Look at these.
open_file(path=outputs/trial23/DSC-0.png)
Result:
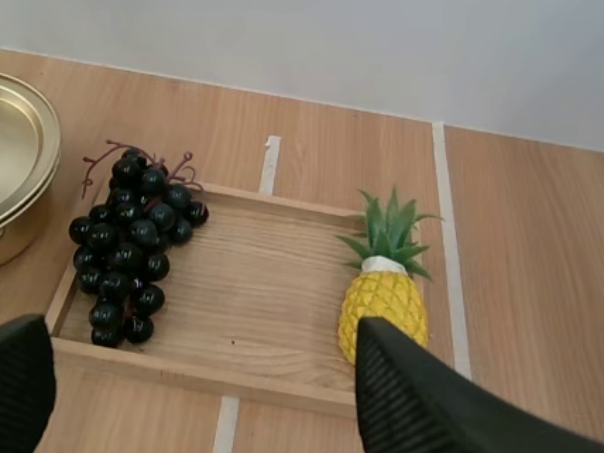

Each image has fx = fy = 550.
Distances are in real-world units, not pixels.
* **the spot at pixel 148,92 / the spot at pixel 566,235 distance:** 41.7 centimeters
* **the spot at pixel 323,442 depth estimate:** 37.0 centimeters
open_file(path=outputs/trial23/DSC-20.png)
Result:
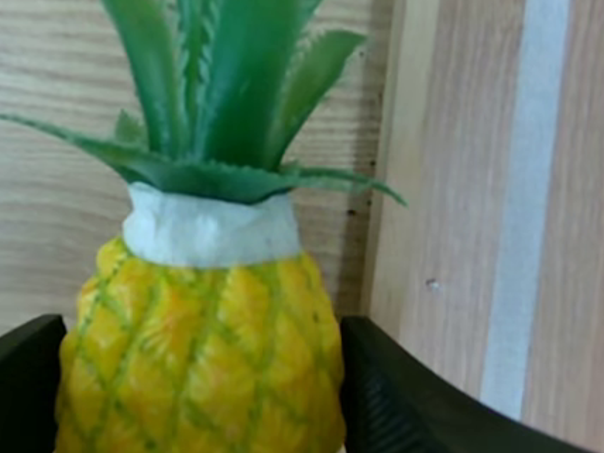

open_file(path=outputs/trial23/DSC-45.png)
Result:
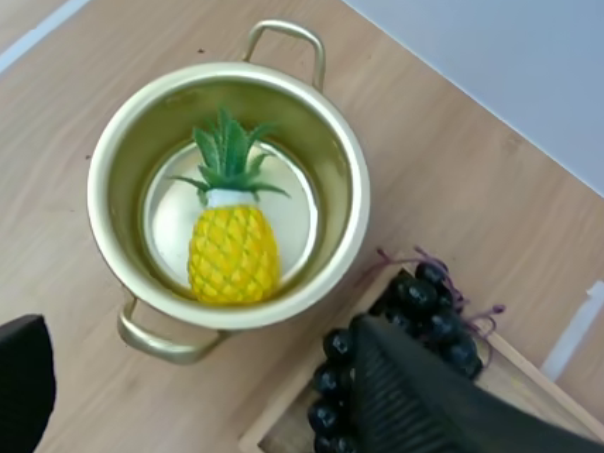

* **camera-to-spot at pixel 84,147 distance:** 38.7 centimeters
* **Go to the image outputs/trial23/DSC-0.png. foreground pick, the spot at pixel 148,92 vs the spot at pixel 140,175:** The spot at pixel 140,175
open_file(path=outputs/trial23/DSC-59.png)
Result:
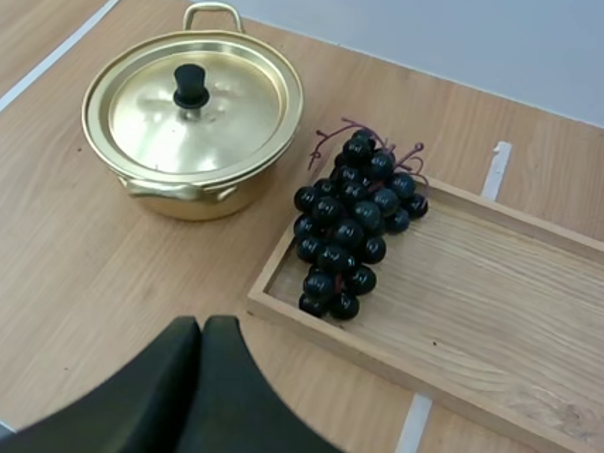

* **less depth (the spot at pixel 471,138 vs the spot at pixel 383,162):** The spot at pixel 383,162
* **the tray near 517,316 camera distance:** 39.9 centimeters
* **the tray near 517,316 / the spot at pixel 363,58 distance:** 28.0 centimeters
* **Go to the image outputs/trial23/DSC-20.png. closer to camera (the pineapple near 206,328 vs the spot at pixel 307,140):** The pineapple near 206,328
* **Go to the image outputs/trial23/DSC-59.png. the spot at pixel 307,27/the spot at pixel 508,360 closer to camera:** The spot at pixel 508,360
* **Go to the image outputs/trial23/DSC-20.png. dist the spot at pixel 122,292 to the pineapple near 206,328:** 1.6 centimeters
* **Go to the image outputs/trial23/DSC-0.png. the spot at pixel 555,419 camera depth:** 40.7 centimeters
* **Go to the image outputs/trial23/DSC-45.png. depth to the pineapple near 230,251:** 32.3 centimeters
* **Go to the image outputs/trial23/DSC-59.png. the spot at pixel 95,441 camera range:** 6.2 centimeters
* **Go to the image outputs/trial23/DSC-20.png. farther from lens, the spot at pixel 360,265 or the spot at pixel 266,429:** The spot at pixel 360,265
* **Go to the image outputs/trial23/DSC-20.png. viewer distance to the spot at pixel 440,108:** 15.1 centimeters
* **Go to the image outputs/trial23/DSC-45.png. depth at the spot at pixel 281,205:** 37.3 centimeters
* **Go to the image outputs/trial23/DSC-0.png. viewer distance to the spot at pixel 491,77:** 52.0 centimeters
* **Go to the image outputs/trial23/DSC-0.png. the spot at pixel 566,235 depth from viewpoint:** 51.0 centimeters
